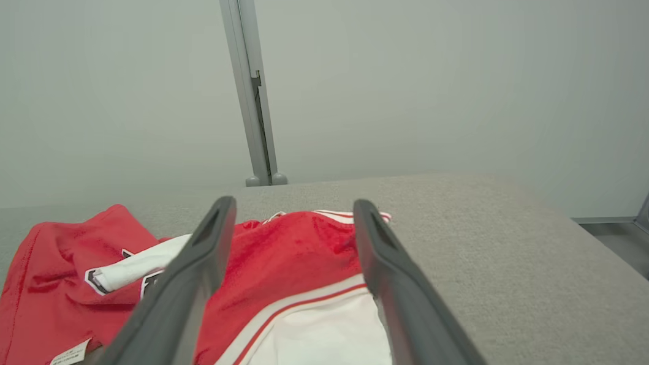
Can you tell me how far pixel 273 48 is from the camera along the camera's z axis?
0.636 metres

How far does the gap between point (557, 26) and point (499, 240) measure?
53.8cm

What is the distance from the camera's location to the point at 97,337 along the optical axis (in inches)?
8.84

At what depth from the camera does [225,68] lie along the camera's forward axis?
64.9 centimetres

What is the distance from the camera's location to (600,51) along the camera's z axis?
636 mm

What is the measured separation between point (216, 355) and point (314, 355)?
69 mm

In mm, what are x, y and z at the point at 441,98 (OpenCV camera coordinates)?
(257, -185, 690)

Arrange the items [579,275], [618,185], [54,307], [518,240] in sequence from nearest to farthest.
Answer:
[54,307]
[579,275]
[518,240]
[618,185]

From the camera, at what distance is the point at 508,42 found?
0.635 m

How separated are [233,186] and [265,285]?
593 millimetres

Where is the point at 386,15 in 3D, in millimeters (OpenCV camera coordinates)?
(121, -332, 610)

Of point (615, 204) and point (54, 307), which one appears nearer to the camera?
point (54, 307)

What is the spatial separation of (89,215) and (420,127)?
0.675 metres

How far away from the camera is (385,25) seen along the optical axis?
619 millimetres

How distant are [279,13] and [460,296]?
1.943 ft

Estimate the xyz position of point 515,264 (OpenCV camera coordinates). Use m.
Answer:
(0.187, 0.081, 0.305)

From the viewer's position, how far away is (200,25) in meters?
0.608

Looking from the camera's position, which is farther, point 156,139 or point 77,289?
point 156,139

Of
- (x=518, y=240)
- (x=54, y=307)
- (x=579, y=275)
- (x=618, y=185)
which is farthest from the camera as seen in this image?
(x=618, y=185)

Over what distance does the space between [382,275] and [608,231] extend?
104.5 cm

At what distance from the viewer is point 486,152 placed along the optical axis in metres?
0.748

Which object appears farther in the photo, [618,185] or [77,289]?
[618,185]

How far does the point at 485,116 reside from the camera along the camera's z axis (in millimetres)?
708
